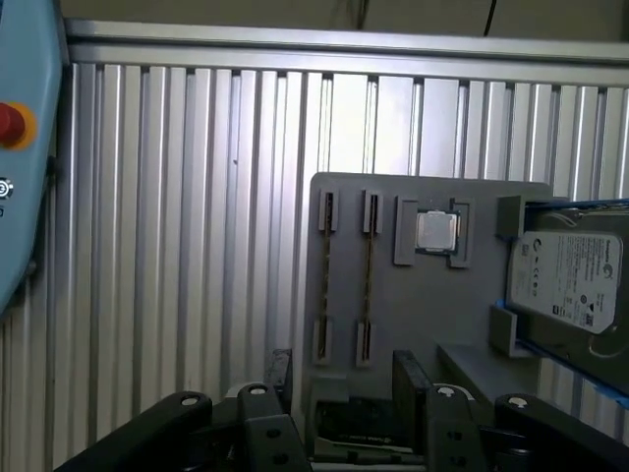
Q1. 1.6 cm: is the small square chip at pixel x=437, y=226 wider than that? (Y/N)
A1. Y

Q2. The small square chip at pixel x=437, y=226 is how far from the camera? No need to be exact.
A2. 32 cm

